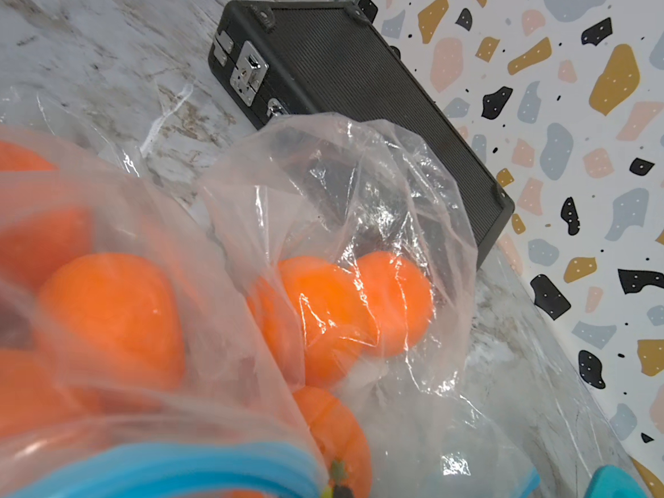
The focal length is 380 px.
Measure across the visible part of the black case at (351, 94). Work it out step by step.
Physical size ≈ 32.5 cm
Edge pixels: (222, 15), (498, 184)
Size in the image = √((498 − 222)² + (184 − 15)²) = 324 px
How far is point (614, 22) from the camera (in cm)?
41.1
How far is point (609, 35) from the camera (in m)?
0.417
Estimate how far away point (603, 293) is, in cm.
47.6
